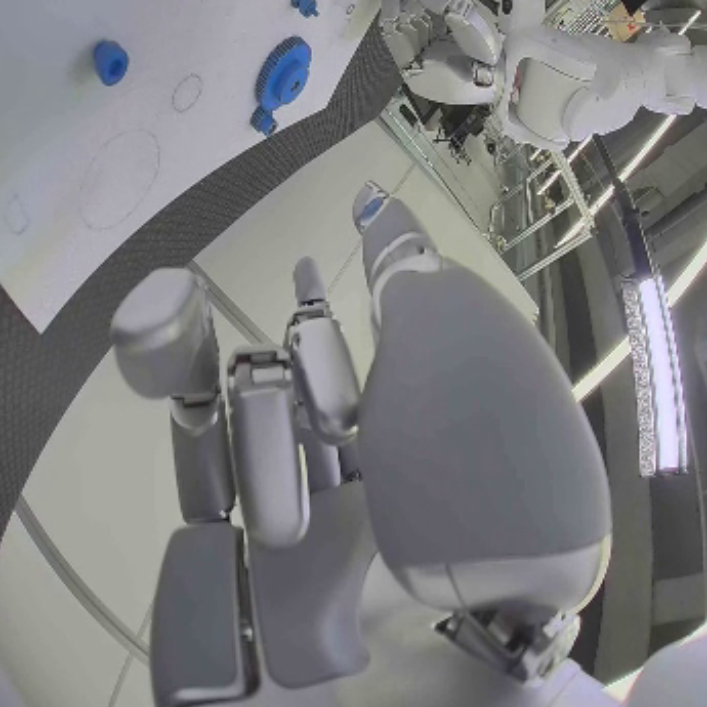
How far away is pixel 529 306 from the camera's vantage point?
1191mm

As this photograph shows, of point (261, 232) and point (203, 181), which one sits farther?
point (261, 232)

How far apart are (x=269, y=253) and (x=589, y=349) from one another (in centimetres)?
236.0

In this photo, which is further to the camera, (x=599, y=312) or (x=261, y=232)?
(x=599, y=312)

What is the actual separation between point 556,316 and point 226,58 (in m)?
2.810

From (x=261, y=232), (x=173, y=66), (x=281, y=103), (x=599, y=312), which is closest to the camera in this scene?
(x=173, y=66)

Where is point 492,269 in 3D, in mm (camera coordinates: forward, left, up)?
(1145, -643, 304)

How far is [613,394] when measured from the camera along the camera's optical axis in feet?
4.630

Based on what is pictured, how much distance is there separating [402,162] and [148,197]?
1.105 m

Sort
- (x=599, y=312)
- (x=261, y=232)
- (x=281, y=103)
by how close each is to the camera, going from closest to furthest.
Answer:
(x=281, y=103) < (x=261, y=232) < (x=599, y=312)

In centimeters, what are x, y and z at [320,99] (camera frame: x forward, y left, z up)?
(30.1, 5.1, 26.5)

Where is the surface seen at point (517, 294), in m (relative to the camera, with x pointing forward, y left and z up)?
(1.169, -0.790, 0.218)

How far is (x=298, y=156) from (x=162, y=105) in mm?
324

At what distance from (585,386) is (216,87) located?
2014 mm

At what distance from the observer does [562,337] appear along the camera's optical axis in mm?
2015

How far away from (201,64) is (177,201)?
12.7 cm

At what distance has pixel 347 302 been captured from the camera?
3.482ft

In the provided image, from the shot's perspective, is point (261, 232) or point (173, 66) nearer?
point (173, 66)

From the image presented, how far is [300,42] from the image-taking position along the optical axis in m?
0.173

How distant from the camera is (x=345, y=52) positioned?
0.818 ft

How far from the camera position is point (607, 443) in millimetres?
1410

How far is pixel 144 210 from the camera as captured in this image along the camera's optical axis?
176mm

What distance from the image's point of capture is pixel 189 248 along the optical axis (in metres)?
0.304
